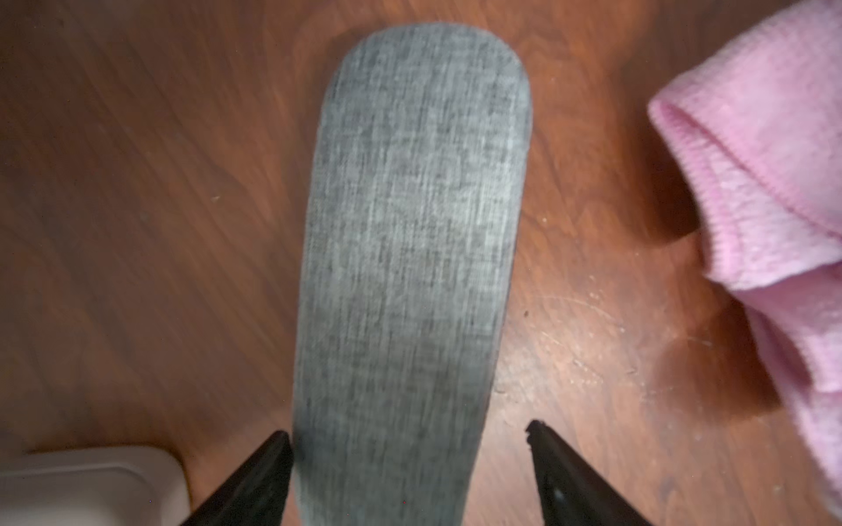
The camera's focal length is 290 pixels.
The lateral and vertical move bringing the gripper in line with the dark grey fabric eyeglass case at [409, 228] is 0.2 cm left and 6.2 cm up.
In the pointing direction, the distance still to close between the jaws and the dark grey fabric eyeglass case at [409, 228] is 0.9 cm.
